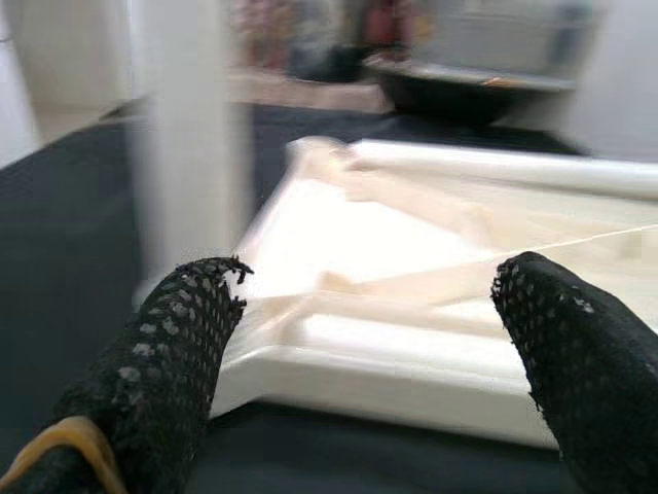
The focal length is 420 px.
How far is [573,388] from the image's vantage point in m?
0.071

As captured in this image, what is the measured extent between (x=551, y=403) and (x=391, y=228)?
28.9cm

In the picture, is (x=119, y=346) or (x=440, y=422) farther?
(x=440, y=422)

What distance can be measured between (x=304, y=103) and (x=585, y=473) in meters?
1.106

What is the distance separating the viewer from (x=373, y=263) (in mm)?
304

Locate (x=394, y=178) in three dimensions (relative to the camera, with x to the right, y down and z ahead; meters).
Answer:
(0.061, -0.065, 0.400)

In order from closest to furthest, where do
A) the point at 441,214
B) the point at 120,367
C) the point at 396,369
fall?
the point at 120,367
the point at 396,369
the point at 441,214

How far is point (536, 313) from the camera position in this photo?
3.21 inches

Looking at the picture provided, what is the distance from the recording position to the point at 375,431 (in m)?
0.203

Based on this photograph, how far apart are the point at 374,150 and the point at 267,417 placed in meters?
0.278

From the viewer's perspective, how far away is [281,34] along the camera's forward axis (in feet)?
3.373

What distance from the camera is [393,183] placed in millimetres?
400

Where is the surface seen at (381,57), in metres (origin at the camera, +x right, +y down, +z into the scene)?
(0.111, -0.417, 0.911)

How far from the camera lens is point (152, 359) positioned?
0.061 m

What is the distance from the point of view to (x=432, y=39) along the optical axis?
848 millimetres

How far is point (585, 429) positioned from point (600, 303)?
0.021 meters

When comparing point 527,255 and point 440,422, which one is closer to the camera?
point 527,255

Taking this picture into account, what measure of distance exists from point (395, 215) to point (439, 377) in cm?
21.2

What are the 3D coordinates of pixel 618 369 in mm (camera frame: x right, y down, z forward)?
(43, 19, 62)

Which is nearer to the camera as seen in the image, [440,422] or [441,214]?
[440,422]

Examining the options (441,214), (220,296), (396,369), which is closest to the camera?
(220,296)

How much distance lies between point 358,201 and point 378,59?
0.607 m

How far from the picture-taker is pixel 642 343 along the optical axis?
0.063m
